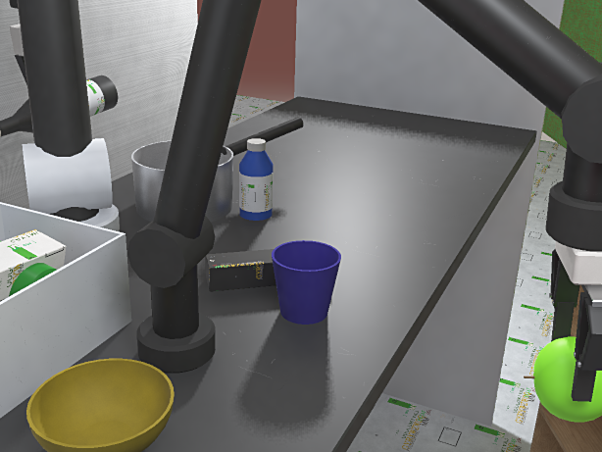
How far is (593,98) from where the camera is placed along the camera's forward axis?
0.543 m

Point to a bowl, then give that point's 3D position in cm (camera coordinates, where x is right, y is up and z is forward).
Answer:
[101, 411], at (-20.1, -18.7, 71.7)

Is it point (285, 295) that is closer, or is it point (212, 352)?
point (212, 352)

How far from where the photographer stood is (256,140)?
3.822ft

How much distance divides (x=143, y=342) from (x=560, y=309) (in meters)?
0.441

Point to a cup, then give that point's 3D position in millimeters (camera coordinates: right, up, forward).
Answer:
(303, 285), at (3, -72, 860)

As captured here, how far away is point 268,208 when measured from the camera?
119.1 centimetres

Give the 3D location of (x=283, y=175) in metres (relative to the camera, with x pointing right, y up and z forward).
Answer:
(-0.034, 0.099, 1.395)

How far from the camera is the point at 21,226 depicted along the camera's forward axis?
908 millimetres

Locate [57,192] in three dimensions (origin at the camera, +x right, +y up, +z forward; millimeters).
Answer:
(-355, 49, 1032)

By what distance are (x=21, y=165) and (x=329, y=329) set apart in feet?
3.269

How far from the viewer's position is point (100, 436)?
68.7 centimetres

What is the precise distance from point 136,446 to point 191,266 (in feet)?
0.650

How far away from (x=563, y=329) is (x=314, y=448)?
274mm

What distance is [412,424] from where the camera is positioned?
6.951 ft

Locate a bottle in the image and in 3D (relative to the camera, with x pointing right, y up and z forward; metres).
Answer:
[256,182], at (-0.073, 0.071, 1.162)

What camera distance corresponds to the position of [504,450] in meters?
2.026

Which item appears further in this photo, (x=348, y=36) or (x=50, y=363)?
(x=348, y=36)

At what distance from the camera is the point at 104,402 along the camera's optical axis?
2.368ft
